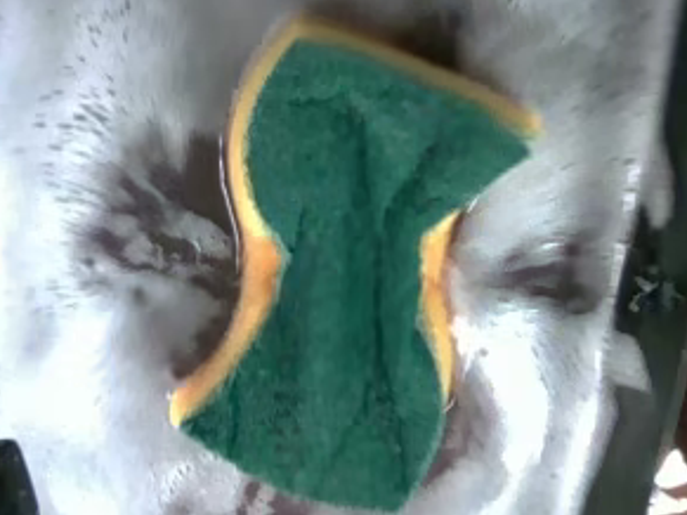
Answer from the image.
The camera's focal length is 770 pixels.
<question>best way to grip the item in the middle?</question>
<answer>Pinch gently across the narrow waist</answer>
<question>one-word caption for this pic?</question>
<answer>Sponge</answer>
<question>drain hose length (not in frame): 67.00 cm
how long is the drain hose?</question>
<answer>The drain hose is 67.00 cm long.</answer>
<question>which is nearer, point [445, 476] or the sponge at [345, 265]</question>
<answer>The sponge at [345, 265]</answer>
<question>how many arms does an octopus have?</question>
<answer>An octopus has eight arms.</answer>
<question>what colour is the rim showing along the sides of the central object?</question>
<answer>The rim is yellow-orange.</answer>
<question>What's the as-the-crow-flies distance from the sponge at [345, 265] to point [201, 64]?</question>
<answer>~6.4 centimeters</answer>
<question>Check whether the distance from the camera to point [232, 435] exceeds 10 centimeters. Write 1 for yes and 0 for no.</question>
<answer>1</answer>
